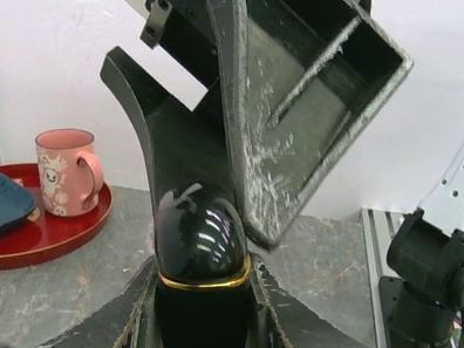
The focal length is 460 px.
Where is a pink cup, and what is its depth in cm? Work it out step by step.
Pixel: (69, 164)
Edge pixels: (65, 129), (76, 214)
Size in the image = sqrt((76 - 65)^2 + (214 - 129)^2) = 86 px
Physical size: about 13.4 cm
Distance from the camera = focal length * physical size / size in the image = 460 * 13.4 / 86 = 71.7 cm
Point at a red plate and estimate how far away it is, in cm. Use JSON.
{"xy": [48, 236], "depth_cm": 67.3}
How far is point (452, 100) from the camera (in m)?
0.696
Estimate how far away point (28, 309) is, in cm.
54.0
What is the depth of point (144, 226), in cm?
72.0
